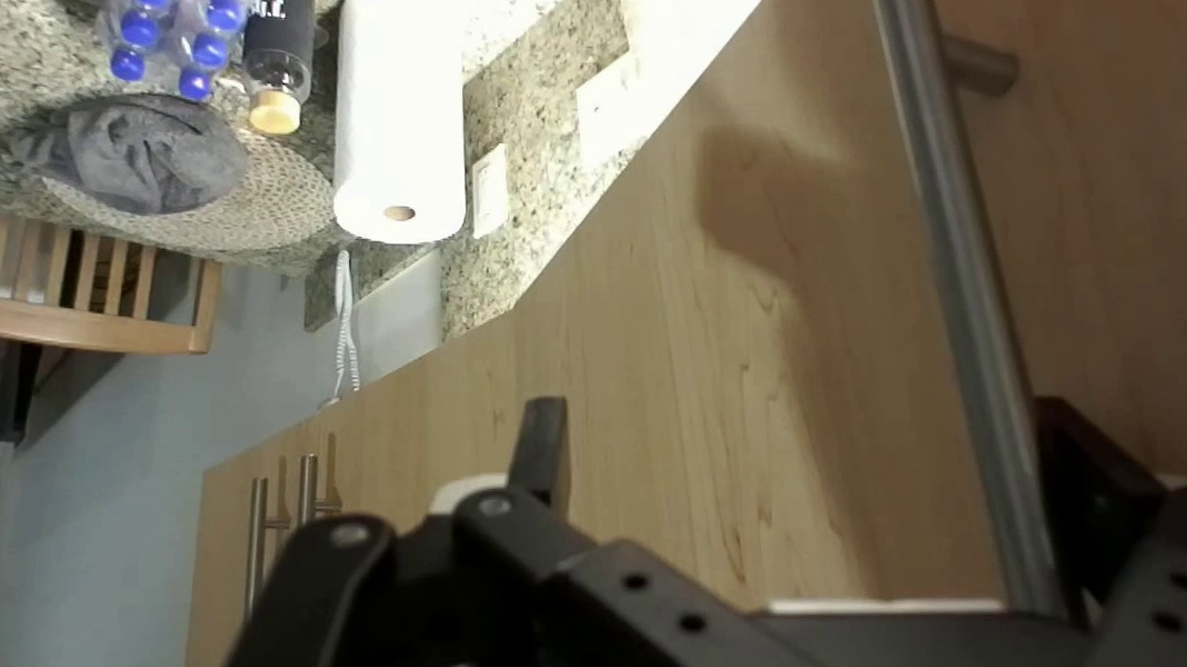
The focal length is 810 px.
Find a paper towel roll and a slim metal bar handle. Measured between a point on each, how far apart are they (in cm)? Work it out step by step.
Paper towel roll: pixel (401, 70), depth: about 100.3 cm
Slim metal bar handle: pixel (259, 523), depth: about 68.8 cm
Gap across the image: about 49.1 cm
Depth gap = 100.3 - 68.8 = 31.5 cm
Total distance = sqrt(gap across the image^2 + depth gap^2) = sqrt(49.1^2 + 31.5^2) = 58.3 cm
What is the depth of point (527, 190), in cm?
106.8
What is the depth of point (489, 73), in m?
1.179
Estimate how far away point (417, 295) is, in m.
1.246
